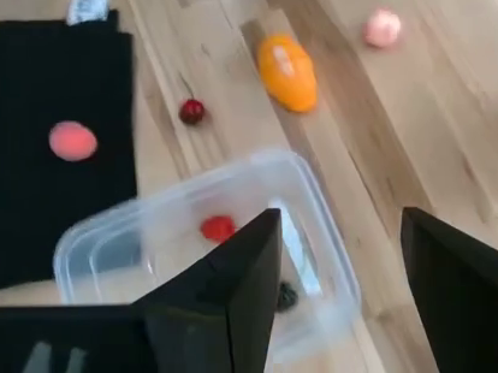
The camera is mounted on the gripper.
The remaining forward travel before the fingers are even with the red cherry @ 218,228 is 17 cm.
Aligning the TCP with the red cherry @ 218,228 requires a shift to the left.
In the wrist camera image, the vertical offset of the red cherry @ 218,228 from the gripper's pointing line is 10 cm down.
